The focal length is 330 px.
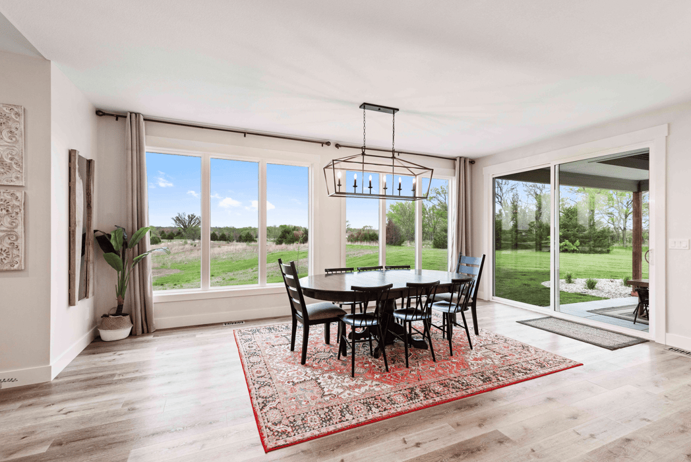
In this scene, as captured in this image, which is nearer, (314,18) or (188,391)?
(314,18)

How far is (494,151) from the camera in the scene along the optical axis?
5648 mm

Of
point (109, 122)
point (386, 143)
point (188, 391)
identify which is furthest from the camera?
point (386, 143)

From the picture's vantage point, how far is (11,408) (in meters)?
2.29

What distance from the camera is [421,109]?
145 inches

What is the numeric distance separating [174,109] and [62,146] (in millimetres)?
1161

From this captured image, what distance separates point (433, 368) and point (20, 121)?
3981 mm

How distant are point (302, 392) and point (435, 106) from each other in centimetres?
309

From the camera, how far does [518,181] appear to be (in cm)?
549

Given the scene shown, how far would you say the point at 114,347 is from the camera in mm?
3488

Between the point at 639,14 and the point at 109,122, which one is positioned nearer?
the point at 639,14

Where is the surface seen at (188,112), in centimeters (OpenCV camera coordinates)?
(-184, -139, 386)

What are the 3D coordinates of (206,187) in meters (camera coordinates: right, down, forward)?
(-1.89, -0.59, 4.48)

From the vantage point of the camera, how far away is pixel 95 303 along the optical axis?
3832mm

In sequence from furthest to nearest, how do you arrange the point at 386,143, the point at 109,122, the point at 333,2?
the point at 386,143, the point at 109,122, the point at 333,2

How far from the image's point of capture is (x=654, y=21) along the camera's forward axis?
2107mm

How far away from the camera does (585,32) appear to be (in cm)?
224

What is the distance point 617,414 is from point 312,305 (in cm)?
251

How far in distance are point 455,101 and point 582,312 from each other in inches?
135

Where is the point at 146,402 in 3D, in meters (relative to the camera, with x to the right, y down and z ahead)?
(-1.43, 1.23, 2.38)

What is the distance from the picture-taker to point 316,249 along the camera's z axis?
4969mm

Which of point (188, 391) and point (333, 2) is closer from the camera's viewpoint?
point (333, 2)

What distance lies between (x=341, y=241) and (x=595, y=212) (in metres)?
3.49
